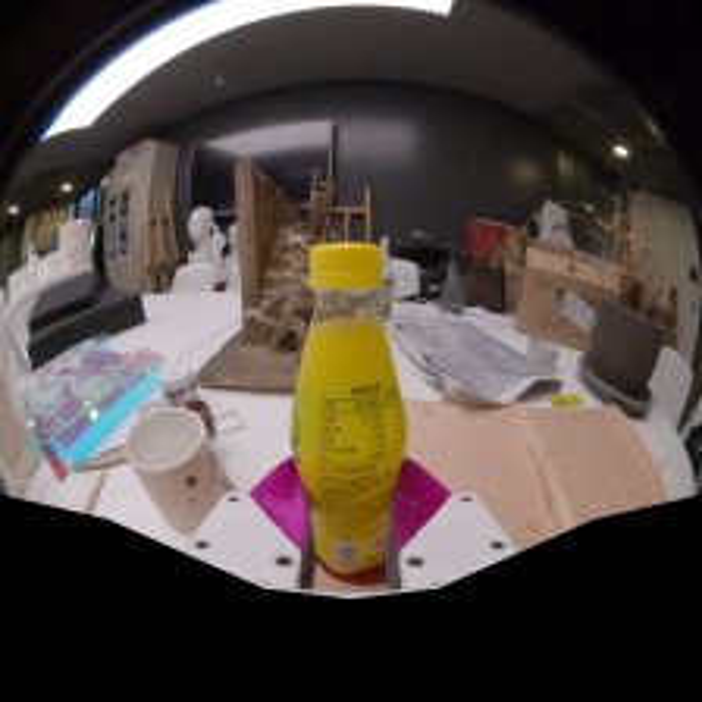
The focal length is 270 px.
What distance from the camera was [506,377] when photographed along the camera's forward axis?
0.444 metres

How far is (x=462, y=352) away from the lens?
0.563 meters

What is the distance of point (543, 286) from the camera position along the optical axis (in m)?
0.648

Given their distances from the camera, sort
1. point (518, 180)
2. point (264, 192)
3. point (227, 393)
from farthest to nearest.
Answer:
point (518, 180)
point (264, 192)
point (227, 393)

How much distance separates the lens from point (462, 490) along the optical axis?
249 millimetres

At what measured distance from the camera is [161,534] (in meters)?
0.163

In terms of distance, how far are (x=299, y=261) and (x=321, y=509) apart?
499mm

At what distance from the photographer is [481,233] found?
5.628 feet

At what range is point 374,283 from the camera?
0.335 feet

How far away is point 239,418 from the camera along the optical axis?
1.143 feet

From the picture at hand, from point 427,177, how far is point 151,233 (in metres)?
2.701

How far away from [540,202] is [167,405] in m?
3.033

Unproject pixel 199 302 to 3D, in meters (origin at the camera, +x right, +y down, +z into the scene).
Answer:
(-0.597, -0.187, 0.944)

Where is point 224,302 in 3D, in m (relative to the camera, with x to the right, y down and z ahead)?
(-0.472, -0.177, 0.930)

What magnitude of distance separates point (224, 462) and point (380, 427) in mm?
254

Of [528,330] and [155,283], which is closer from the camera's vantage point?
[528,330]

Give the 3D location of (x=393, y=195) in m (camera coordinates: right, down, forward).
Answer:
(0.362, -1.337, 2.092)

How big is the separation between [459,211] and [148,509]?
2611 millimetres

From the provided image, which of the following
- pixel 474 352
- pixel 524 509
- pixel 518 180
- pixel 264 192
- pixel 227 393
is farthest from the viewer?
pixel 518 180

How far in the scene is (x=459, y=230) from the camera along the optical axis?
6.991 ft

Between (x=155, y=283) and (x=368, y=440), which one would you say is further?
(x=155, y=283)

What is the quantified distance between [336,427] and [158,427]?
0.213 meters

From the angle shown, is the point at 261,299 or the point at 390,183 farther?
the point at 390,183
